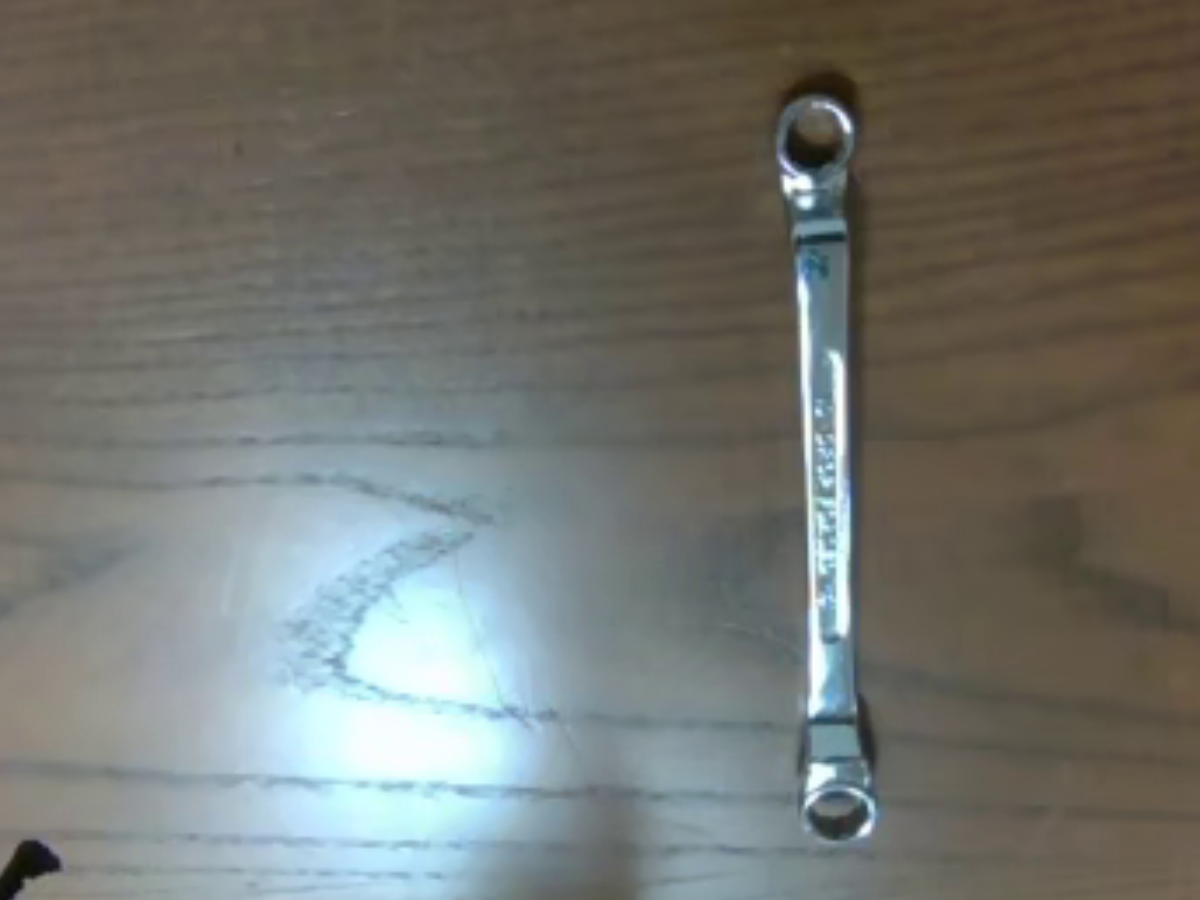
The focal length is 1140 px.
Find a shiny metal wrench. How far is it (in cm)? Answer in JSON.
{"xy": [813, 141], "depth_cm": 22.2}
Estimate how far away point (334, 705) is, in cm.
27.8
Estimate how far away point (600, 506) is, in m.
0.254
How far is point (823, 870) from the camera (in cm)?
28.9
